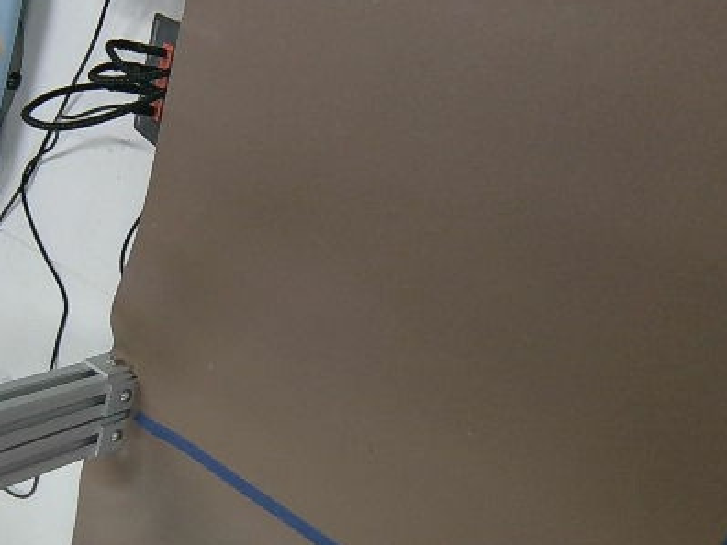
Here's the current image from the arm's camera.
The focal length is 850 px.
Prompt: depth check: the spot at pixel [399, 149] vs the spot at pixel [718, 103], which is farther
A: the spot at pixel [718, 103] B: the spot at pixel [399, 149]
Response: B: the spot at pixel [399, 149]

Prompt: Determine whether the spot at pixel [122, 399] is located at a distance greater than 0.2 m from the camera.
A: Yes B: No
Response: A: Yes

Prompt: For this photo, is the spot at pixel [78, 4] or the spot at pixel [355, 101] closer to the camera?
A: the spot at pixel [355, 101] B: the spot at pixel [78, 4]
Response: A: the spot at pixel [355, 101]

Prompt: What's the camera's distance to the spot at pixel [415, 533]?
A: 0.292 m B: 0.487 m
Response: B: 0.487 m

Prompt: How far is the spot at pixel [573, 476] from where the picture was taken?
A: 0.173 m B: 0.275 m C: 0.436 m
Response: C: 0.436 m

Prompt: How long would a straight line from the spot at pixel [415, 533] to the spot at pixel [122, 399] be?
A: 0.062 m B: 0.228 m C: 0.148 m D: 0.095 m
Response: B: 0.228 m

